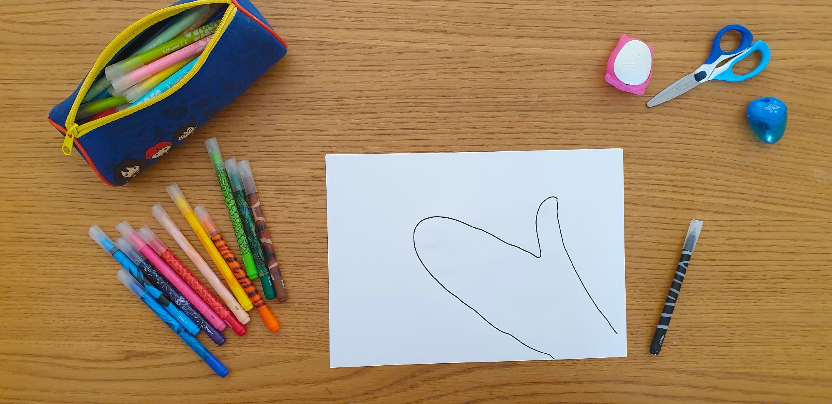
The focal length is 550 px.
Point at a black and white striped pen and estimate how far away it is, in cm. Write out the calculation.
Position in the image: (674, 285)
Endpoints: (653, 353), (698, 220)
Apparent size = sqrt((698 - 653)^2 + (353 - 220)^2) = 140 px
Physical size ≈ 14.3 cm
Depth = focal length * physical size / apparent size = 550 * 14.3 / 140 = 56.2 cm
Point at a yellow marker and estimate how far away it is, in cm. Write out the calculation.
Position in the image: (209, 247)
Endpoints: (170, 185), (248, 310)
Apparent size = sqrt((248 - 170)^2 + (310 - 185)^2) = 147 px
Physical size ≈ 14.5 cm
Depth = focal length * physical size / apparent size = 550 * 14.5 / 147 = 54.3 cm
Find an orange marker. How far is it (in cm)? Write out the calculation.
Position in the image: (237, 267)
Endpoints: (197, 206), (275, 329)
Apparent size = sqrt((275 - 197)^2 + (329 - 206)^2) = 146 px
Physical size ≈ 14.4 cm
Depth = focal length * physical size / apparent size = 550 * 14.4 / 146 = 54.2 cm
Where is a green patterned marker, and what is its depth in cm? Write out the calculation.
Position in the image: (232, 207)
Endpoints: (210, 139), (253, 278)
Apparent size = sqrt((253 - 210)^2 + (278 - 139)^2) = 145 px
Physical size ≈ 14.2 cm
Depth = focal length * physical size / apparent size = 550 * 14.2 / 145 = 53.9 cm
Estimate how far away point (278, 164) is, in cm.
54.6
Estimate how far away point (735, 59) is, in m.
0.556
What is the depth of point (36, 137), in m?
0.540
